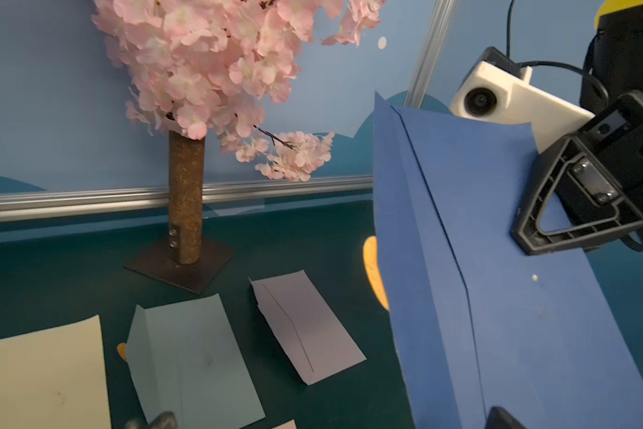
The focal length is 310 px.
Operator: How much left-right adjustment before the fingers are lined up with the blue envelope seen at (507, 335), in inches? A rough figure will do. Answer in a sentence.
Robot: The side-to-side move that centers the gripper on the blue envelope seen at (507, 335) is 3in right.
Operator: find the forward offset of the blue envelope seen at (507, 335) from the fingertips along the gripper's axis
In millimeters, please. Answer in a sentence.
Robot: Moving straight along its axis, the tool tip reaches the level of the blue envelope seen at (507, 335) after 41mm.
